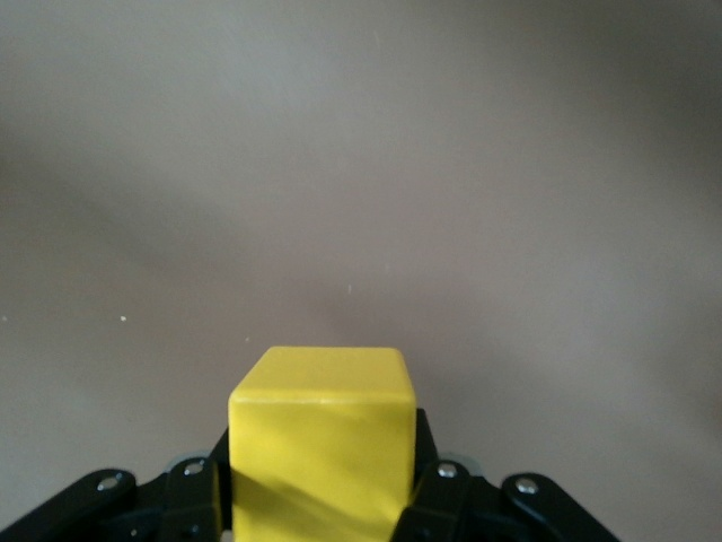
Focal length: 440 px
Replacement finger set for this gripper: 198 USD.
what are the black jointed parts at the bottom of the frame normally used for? Gripping and holding objects
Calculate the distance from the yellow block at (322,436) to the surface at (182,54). 312 mm
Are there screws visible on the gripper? Yes, there are metal screw heads on both sides of it.
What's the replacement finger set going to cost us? The replacement finger set costs 198 USD.
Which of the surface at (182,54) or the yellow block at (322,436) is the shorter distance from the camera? the yellow block at (322,436)
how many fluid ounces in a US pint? 16 US fluid ounces
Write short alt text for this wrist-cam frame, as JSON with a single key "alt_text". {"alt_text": "A yellow block between black gripper fingers, against a plain greyish surface."}
